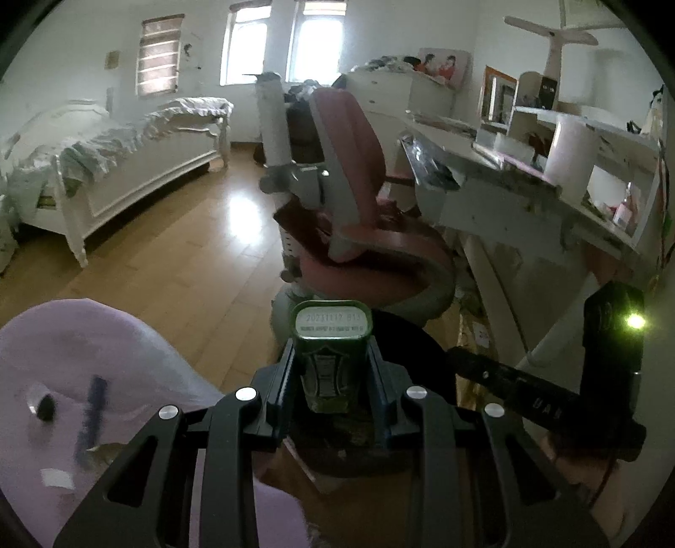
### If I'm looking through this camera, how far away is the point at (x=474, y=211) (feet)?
1.1 ft

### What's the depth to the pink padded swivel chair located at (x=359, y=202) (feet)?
1.5 ft

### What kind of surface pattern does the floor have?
Wood planks

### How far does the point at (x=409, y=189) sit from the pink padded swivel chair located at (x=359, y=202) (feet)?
1.7 ft

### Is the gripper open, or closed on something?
The gripper is closed around a green object.

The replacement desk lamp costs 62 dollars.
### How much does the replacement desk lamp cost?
The replacement desk lamp costs 62 dollars.

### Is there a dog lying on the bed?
No, there isn't.

